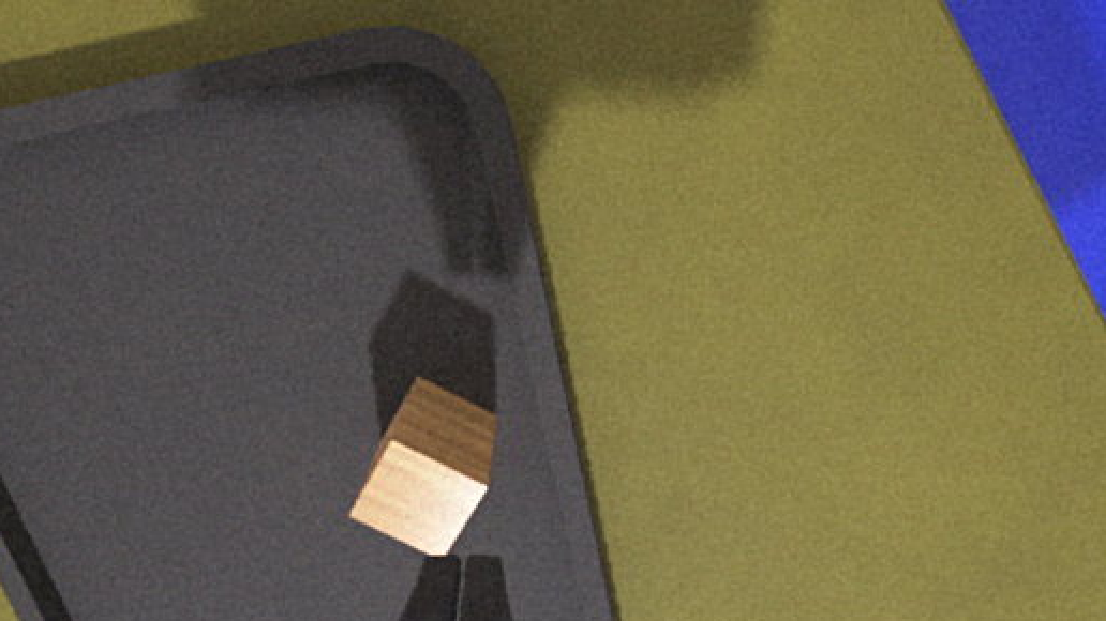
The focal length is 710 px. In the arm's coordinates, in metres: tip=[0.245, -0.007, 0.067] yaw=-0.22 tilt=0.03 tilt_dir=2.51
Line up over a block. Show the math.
Block: pixel (427, 470)
Going straight down, the gripper lands at: (473, 506)
Offset right in the image ~ -0.008 m
Offset up in the image ~ 0.008 m
Image right, in the arm's axes = (cos(yaw), sin(yaw)) = (cos(-0.22), sin(-0.22)) = (0.976, -0.218)
Image up, in the arm's axes = (-sin(yaw), cos(yaw)) = (0.218, 0.976)
Move = offset right * image right + offset up * image up = -0.008 * (0.976, -0.218) + 0.008 * (0.218, 0.976) = (-0.006, 0.010) m
Target = tip + move = (0.245, -0.007) + (-0.006, 0.010) = (0.239, 0.003) m
Length of the move = sqrt((-0.006)**2 + 0.010**2) = 0.012 m
Already lined up (within 0.02 m)? 0.012 < 0.02, so yes
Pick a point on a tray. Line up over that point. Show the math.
Tray: pixel (232, 388)
Going straight down, the gripper lands at: (473, 506)
Offset right in the image ~ -0.059 m
Offset up in the image ~ 0.010 m
Image right, in the arm's axes = (cos(yaw), sin(yaw)) = (cos(-0.22), sin(-0.22)) = (0.976, -0.218)
Image up, in the arm's axes = (-sin(yaw), cos(yaw)) = (0.218, 0.976)
Move = offset right * image right + offset up * image up = -0.059 * (0.976, -0.218) + 0.010 * (0.218, 0.976) = (-0.055, 0.023) m
Target = tip + move = (0.245, -0.007) + (-0.055, 0.023) = (0.190, 0.016) m
Length of the move = sqrt((-0.055)**2 + 0.023**2) = 0.060 m
Already lined up (within 0.02 m)? 0.060 >= 0.02, so no
